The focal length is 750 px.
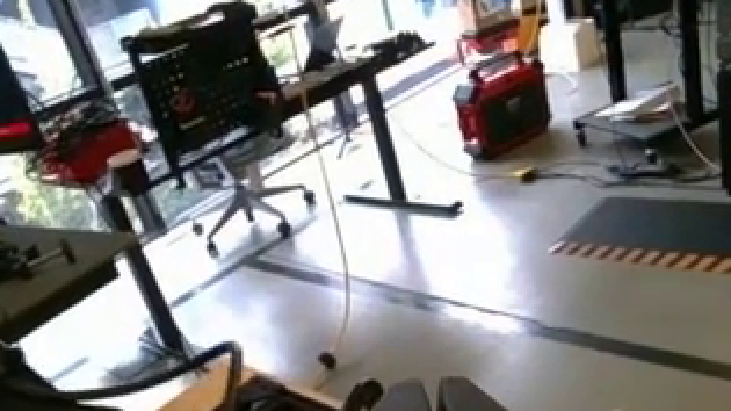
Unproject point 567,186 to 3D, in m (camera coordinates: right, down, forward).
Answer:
(0.917, -0.078, 3.454)

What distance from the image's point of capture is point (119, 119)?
2.667 meters

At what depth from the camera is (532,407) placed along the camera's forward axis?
2.132 metres

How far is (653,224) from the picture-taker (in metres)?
2.931

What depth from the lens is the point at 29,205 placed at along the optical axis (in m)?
3.005

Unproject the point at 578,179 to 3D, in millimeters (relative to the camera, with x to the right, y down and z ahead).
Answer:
(983, -111, 3504)

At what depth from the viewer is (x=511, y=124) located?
4080mm

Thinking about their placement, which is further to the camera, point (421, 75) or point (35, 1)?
point (421, 75)

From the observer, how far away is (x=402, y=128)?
476.3cm

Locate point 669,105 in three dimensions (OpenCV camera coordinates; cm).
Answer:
(141.7, -45.8, 357.7)

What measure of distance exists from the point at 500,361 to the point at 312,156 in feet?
7.463

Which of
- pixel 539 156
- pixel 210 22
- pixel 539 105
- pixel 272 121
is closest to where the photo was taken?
pixel 210 22

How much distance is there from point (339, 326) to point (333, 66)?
3.603 ft

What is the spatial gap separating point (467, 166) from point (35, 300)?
309.8 cm

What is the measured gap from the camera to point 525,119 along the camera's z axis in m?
4.129

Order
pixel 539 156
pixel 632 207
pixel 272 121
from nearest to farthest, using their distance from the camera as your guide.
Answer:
1. pixel 272 121
2. pixel 632 207
3. pixel 539 156

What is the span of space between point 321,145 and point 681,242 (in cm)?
229.7

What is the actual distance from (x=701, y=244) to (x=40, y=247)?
2276mm

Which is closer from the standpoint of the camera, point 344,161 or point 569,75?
point 344,161

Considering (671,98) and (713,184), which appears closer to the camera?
(713,184)

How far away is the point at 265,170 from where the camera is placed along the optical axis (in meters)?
4.211

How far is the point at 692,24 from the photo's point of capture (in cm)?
336.3

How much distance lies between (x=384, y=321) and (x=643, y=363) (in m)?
0.965
